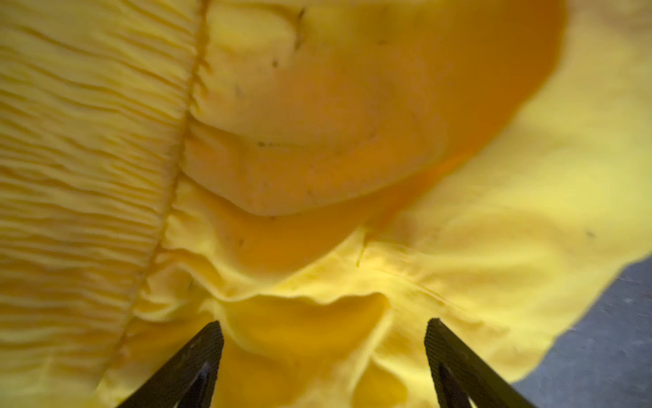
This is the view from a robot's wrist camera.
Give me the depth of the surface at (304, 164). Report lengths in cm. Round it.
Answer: 8cm.
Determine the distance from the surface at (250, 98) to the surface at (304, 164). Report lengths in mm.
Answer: 24mm.
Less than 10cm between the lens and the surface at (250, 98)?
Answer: Yep.
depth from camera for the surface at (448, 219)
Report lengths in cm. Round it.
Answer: 9cm.
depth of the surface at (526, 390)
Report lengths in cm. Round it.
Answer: 16cm.
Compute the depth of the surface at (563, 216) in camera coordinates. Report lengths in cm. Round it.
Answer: 9cm.
